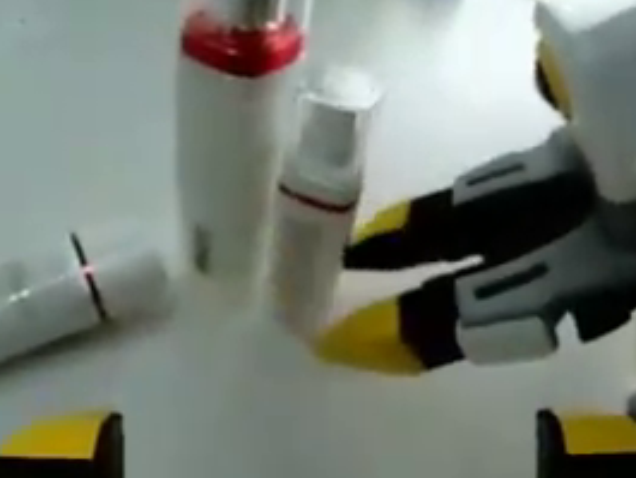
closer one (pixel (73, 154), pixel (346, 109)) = Pixel (346, 109)
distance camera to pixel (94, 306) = 20.3 centimeters
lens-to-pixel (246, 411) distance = 20.4 centimeters
